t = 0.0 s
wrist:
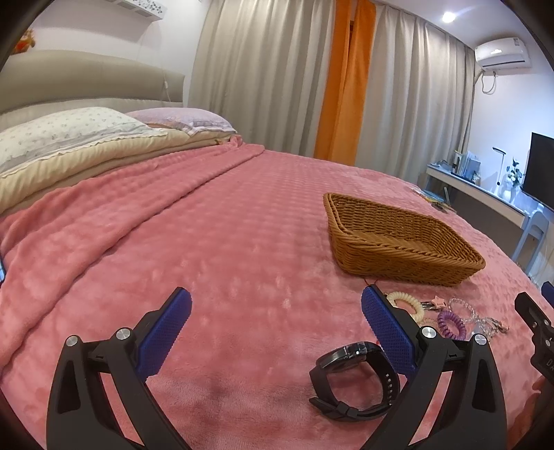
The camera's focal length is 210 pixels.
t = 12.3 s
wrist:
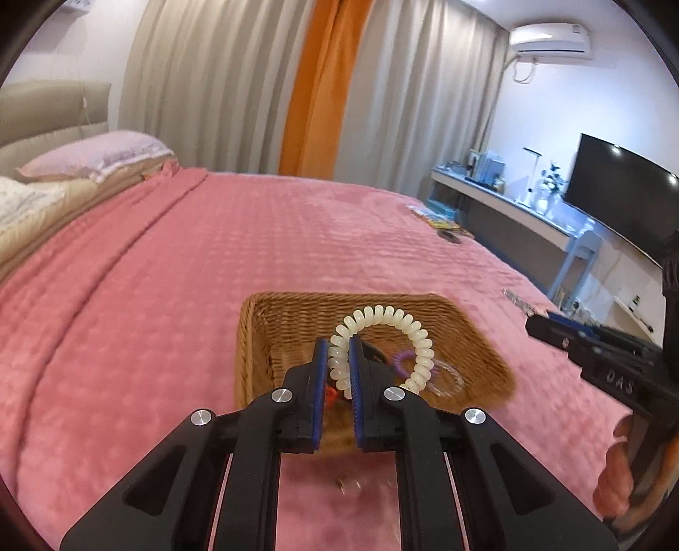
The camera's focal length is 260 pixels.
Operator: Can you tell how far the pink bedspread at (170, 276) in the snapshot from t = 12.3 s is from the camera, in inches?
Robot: About 14.8 inches.
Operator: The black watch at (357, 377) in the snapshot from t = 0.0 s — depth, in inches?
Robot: Around 5.2 inches.
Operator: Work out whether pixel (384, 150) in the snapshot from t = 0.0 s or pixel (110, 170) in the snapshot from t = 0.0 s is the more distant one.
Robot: Pixel (384, 150) in the snapshot from t = 0.0 s is further away.
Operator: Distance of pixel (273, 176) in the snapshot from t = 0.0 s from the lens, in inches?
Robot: Approximately 27.8 inches.
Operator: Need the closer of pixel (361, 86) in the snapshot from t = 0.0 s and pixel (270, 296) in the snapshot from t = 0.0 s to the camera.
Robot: I'd say pixel (270, 296) in the snapshot from t = 0.0 s.
